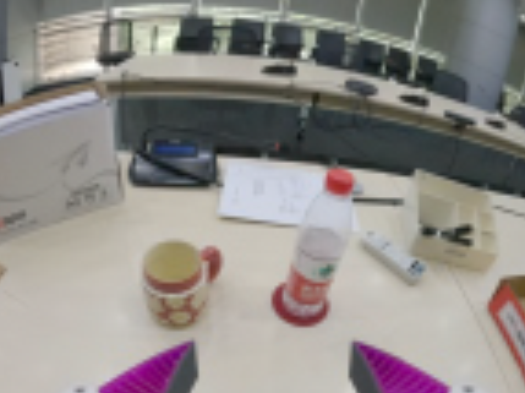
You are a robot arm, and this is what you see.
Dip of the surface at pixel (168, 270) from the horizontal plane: 3°
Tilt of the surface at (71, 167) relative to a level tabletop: 89°
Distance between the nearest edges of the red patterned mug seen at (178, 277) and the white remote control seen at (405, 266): 28 cm
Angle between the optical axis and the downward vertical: 57°
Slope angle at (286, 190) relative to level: 3°
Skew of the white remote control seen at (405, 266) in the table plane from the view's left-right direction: 46°
